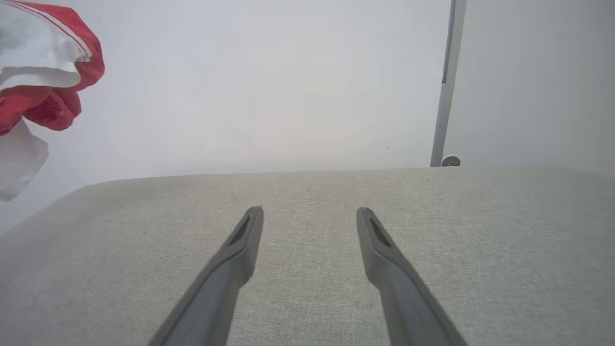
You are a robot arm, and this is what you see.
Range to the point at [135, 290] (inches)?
9.6 inches
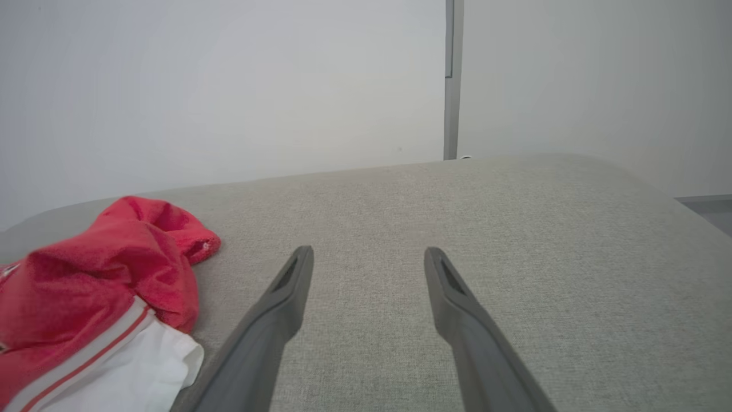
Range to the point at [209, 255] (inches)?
11.3 inches
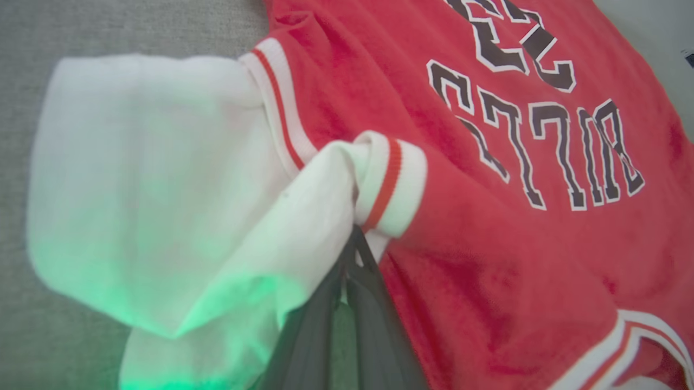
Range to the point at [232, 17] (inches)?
4.3 inches
